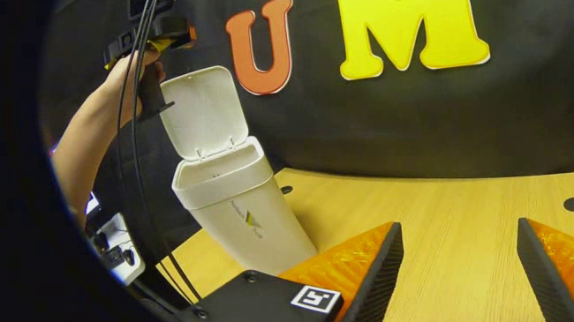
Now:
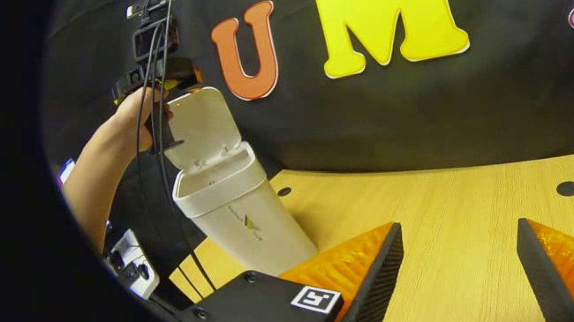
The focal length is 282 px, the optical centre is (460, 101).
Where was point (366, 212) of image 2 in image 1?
[370, 216]
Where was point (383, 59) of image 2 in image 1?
[402, 64]
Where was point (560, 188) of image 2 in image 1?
[567, 203]
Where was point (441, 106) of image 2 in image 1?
[456, 115]
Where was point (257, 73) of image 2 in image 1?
[269, 68]
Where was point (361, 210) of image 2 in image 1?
[365, 214]
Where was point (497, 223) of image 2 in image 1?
[503, 235]
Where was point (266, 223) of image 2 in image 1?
[267, 221]
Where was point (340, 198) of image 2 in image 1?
[344, 200]
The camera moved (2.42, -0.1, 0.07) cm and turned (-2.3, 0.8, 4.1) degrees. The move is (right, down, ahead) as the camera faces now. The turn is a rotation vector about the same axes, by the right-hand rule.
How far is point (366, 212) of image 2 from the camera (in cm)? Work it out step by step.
In image 1: (370, 216)
Lens distortion: too large to triangulate
Depth ≈ 60.3 cm
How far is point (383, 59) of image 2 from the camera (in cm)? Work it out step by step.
In image 1: (402, 64)
Lens distortion: too large to triangulate
Depth ≈ 56.8 cm
